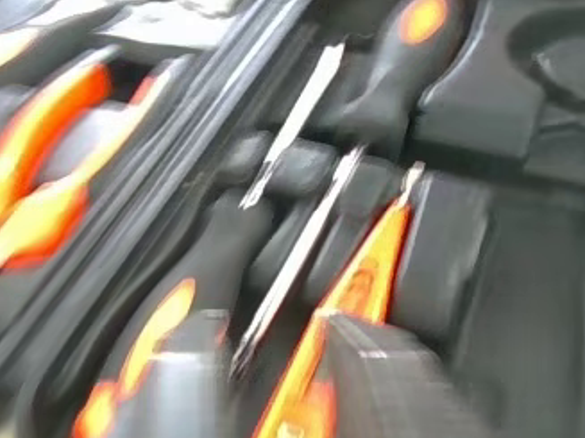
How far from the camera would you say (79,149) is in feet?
0.77

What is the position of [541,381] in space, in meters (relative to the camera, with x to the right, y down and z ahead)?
(0.064, 0.042, 0.185)

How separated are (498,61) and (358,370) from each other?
18.5cm

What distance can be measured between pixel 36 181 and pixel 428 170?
0.13m

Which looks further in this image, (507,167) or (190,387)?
(507,167)

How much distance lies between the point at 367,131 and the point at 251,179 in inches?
1.55

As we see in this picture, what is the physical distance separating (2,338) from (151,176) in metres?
0.07

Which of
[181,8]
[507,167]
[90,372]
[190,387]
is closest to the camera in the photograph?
[190,387]

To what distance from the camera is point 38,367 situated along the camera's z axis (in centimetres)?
16.6

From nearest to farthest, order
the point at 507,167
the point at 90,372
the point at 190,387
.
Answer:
1. the point at 190,387
2. the point at 90,372
3. the point at 507,167

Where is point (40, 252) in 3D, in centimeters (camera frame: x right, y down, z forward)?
(-7.1, 0.9, 19.5)

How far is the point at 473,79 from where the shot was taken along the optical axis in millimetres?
238

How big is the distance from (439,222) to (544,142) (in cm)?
5.6

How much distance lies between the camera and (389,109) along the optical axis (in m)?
0.23

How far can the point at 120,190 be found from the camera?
0.673 feet

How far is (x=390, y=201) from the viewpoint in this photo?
209 mm

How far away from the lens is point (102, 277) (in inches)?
7.28

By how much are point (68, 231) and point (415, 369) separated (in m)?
0.14

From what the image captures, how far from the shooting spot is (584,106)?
237 millimetres

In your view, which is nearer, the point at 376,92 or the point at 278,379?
the point at 278,379

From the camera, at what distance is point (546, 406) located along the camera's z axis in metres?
0.18

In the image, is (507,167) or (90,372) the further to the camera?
(507,167)

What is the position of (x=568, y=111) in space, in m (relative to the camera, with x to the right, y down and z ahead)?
(0.085, -0.033, 0.235)
